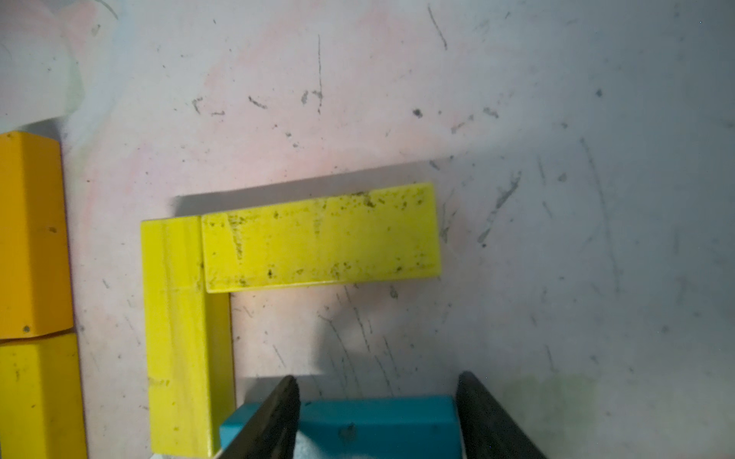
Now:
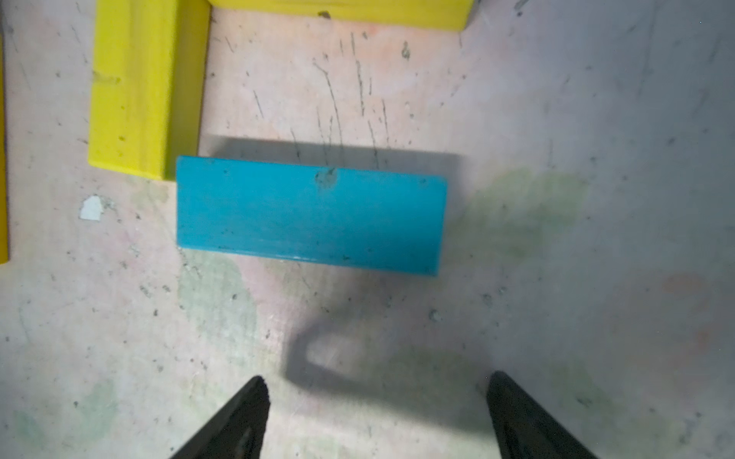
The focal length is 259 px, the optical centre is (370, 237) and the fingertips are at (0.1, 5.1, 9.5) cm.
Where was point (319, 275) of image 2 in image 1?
out of view
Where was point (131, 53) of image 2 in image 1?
[175, 360]
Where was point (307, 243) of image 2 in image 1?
out of view
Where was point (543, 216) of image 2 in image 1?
[561, 419]
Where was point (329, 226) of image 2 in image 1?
out of view
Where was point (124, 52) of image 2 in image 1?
[170, 359]
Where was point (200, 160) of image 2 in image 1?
[239, 427]
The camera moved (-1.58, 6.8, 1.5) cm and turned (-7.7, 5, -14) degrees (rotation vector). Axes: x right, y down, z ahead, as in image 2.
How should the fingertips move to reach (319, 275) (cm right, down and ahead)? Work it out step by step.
In image 1: out of view, so can't triangulate
Depth by eye ≈ 10.2 cm
Right of the camera = (x - centre x) · depth / focal length = (319 - 370) · 10.2 / 259 = -2.0 cm
Down from the camera = (y - centre y) · depth / focal length = (275 - 237) · 10.2 / 259 = 1.5 cm
Offset = (right, down, depth) - fingertips = (-2.0, 1.5, 10.2) - (0.1, 5.1, 9.5) = (-2.1, -3.6, 0.7) cm
Between the fingers? no
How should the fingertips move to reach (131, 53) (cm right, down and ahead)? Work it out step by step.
In image 1: (175, 360)
Lens distortion: small, but non-square pixels can throw off triangulation
Depth by eye ≈ 8.5 cm
Right of the camera ≈ -7.9 cm
Down from the camera ≈ -5.7 cm
Offset = (right, down, depth) - fingertips = (-7.9, -5.7, 8.5) - (0.1, 5.1, 9.5) = (-8.0, -10.8, -1.0) cm
Between the fingers? no
